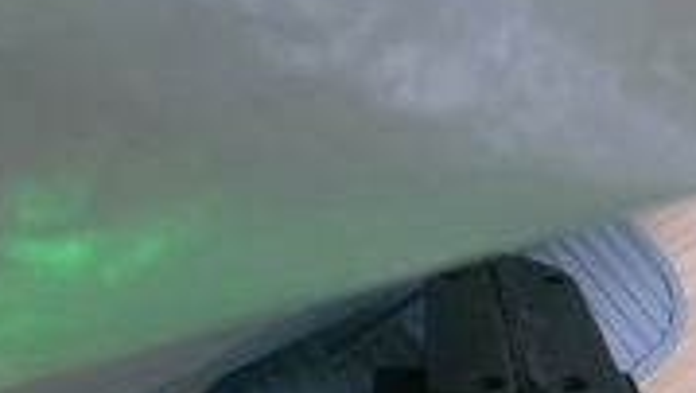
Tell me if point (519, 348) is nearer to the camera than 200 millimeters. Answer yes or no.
yes

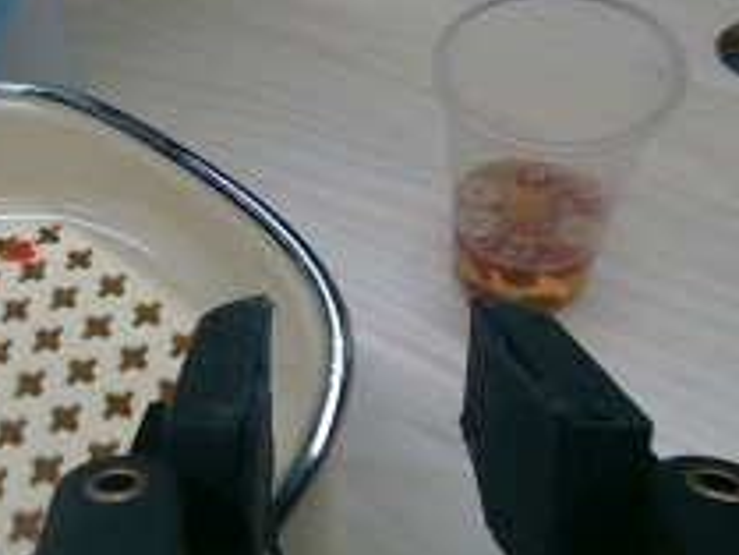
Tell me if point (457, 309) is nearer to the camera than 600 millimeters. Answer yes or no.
yes

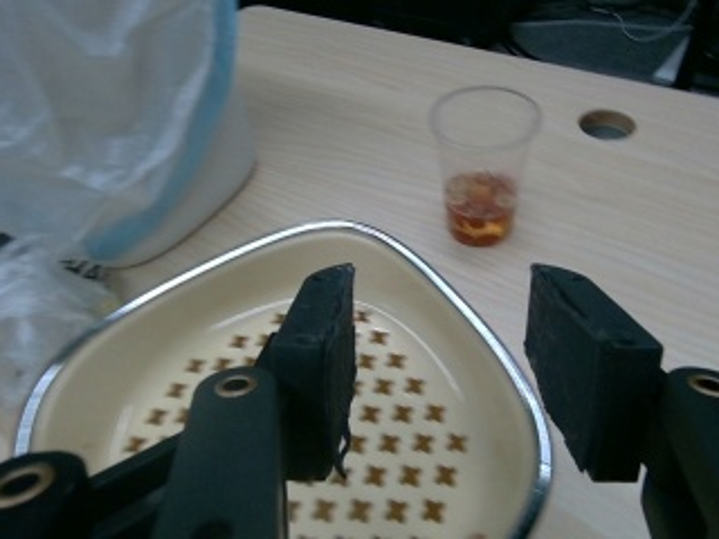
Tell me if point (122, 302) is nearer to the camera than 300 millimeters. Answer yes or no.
no

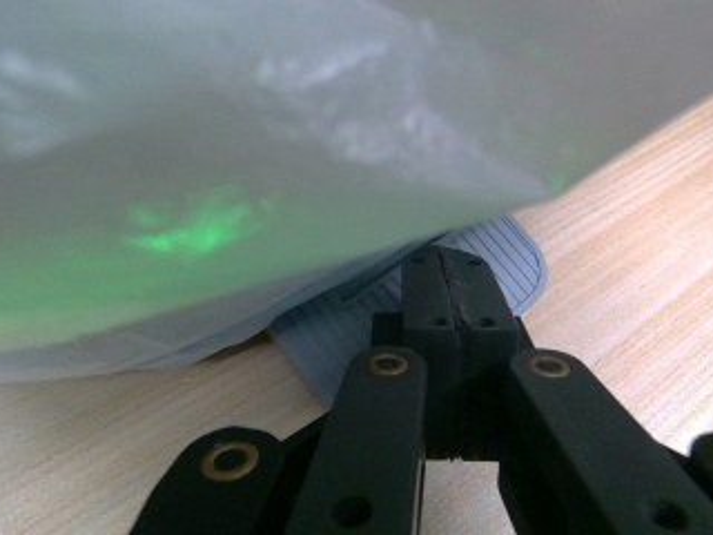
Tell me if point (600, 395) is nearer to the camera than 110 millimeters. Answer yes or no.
yes

